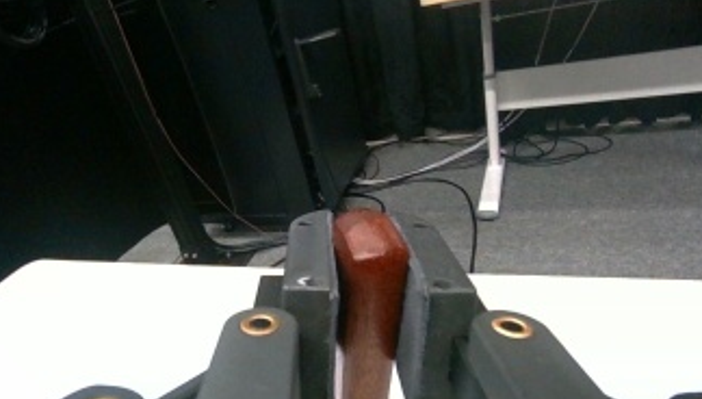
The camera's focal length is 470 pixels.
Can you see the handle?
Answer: yes
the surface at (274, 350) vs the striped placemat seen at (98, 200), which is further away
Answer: I can't see the striped placemat here.
